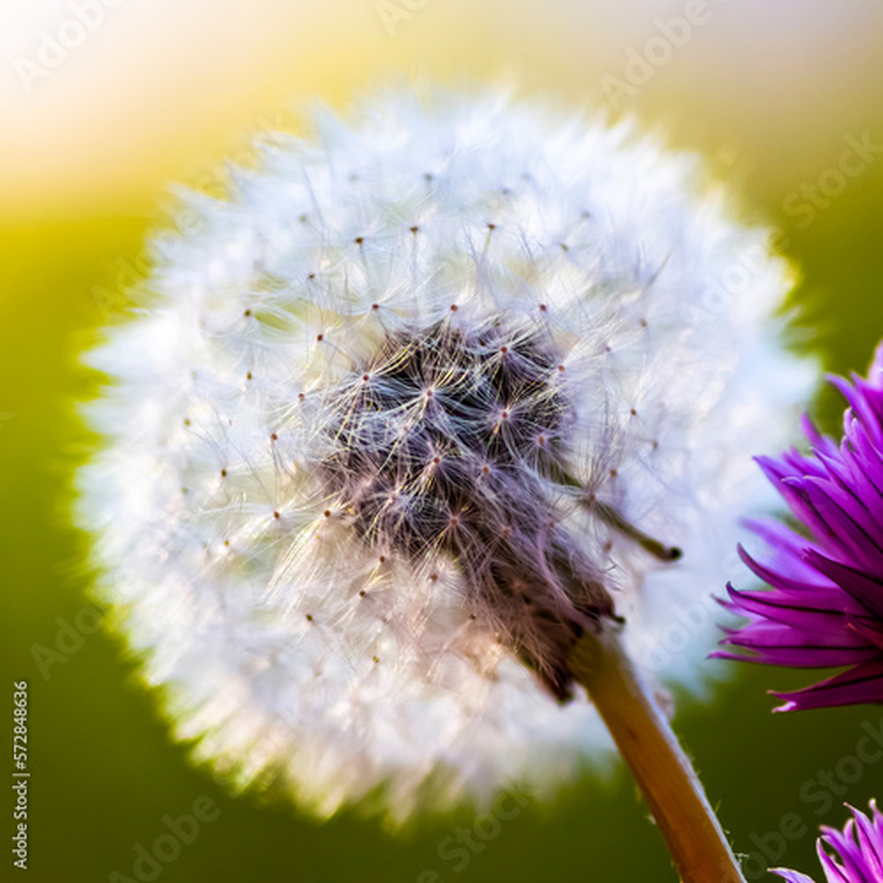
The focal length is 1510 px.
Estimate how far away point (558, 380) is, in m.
0.086
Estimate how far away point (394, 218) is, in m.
0.089
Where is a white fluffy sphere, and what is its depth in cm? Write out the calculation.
Pixel: (401, 444)
Opposite edges: (184, 735), (677, 158)
Span in pixels = sqrt((677 - 184)^2 + (735 - 158)^2) = 759 px
Actual span: about 4.5 cm
Depth = focal length * actual span / span in pixels = 1510 * 4.5 / 759 = 9.0 cm
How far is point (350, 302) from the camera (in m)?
0.087
